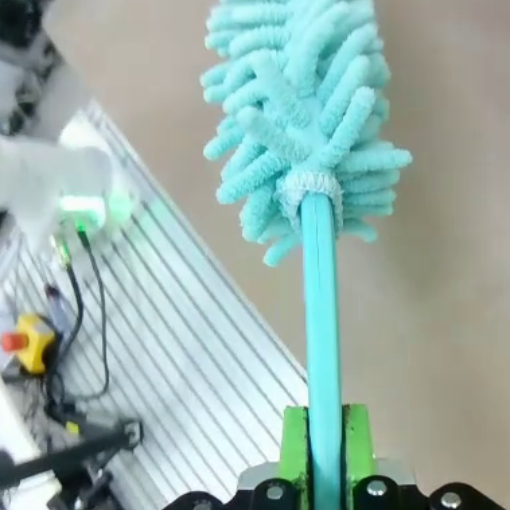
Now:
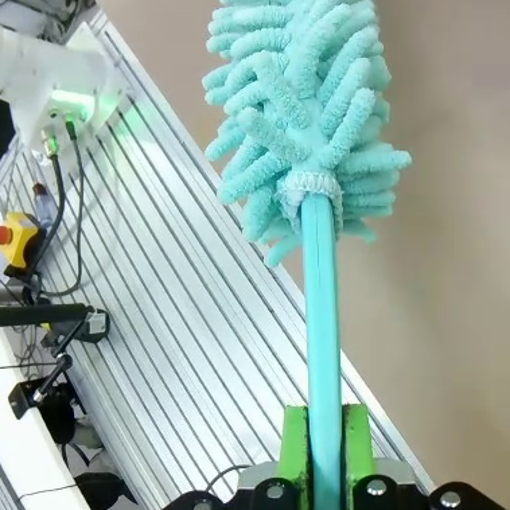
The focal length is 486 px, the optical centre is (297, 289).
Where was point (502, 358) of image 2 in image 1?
out of view
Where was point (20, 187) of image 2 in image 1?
[29, 285]
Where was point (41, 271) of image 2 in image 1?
[62, 374]
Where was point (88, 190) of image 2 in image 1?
[107, 298]
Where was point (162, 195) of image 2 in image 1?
[188, 309]
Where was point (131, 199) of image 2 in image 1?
[151, 305]
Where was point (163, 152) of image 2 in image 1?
[185, 264]
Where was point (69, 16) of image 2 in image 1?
[47, 69]
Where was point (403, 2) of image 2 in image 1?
[453, 149]
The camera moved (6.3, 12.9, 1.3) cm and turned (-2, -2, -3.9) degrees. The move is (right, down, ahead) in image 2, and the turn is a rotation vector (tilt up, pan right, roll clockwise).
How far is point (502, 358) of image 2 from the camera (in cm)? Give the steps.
Same point in image 1: out of view, so can't triangulate
Estimated depth ≈ 34.7 cm
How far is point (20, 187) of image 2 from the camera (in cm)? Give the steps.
Same point in image 1: (29, 285)
Lens distortion: too large to triangulate
Estimated depth ≈ 83.5 cm
